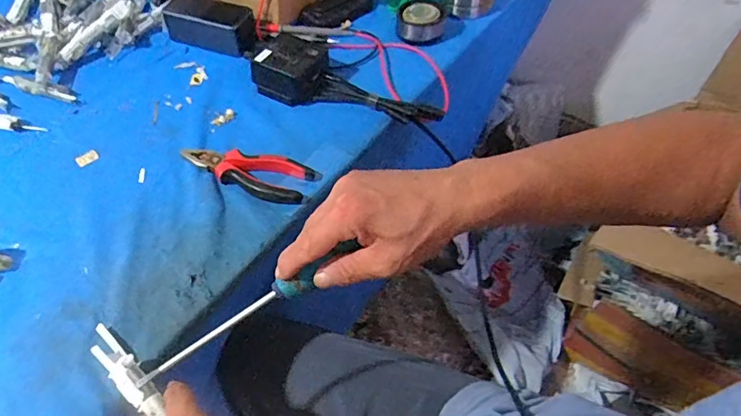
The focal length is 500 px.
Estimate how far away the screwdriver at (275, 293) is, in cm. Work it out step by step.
Opposite edges: (147, 373), (360, 245)
Real span parallel to the image plane ≈ 19.7 cm
Span in the image = sqrt((360 - 147)^2 + (373 - 245)^2) = 249 px
Distance from the camera = focal length * real span / span in the image = 500 * 19.7 / 249 = 39.6 cm
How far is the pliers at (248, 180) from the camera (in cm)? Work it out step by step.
Opposite edges: (180, 153), (316, 180)
Real span parallel to the image plane ≈ 15.6 cm
Span in the image = sqrt((316 - 180)^2 + (180 - 153)^2) = 139 px
Distance from the camera = focal length * real span / span in the image = 500 * 15.6 / 139 = 56.1 cm
